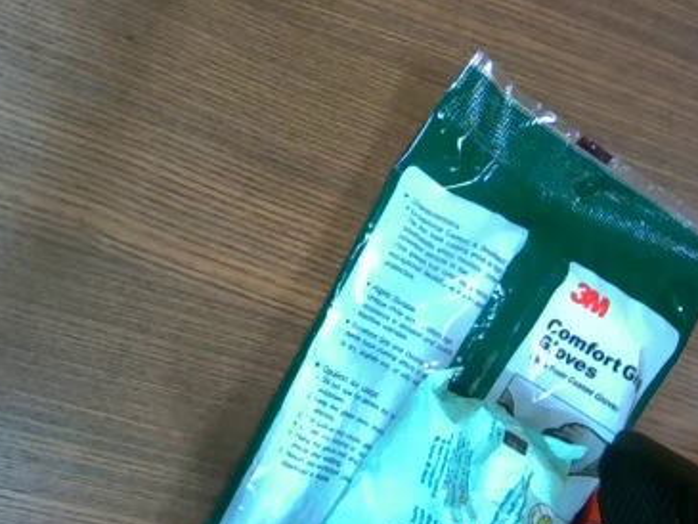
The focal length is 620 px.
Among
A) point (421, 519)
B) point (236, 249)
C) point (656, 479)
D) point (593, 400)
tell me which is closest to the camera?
point (656, 479)

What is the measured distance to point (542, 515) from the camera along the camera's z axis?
221 millimetres

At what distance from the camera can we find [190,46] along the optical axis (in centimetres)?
21.8

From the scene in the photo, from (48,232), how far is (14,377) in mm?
53

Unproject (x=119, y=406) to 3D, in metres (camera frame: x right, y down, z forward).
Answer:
(-0.084, 0.053, 0.218)

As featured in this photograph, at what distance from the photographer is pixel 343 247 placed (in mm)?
235

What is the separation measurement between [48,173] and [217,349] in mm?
87

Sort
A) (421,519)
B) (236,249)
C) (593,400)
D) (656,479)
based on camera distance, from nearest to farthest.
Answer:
1. (656,479)
2. (421,519)
3. (236,249)
4. (593,400)

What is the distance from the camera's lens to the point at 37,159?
0.207 metres

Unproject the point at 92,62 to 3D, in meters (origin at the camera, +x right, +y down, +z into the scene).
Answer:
(-0.091, -0.071, 0.210)

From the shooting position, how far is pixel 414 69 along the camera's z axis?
0.238 m

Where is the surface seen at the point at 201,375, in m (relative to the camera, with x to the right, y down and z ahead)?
(-0.055, 0.042, 0.225)

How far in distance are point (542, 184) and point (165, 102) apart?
0.142 metres

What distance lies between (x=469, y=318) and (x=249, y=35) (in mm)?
131

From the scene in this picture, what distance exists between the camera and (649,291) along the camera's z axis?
0.832 feet

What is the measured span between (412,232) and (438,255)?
1.3 centimetres

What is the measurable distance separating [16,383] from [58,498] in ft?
0.147

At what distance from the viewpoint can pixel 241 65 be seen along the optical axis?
0.223 meters

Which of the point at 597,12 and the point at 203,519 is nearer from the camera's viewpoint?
the point at 203,519

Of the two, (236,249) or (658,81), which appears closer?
(236,249)

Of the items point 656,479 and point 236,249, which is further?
point 236,249

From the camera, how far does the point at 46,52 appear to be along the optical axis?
0.675ft

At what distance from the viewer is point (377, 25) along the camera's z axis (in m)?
0.234
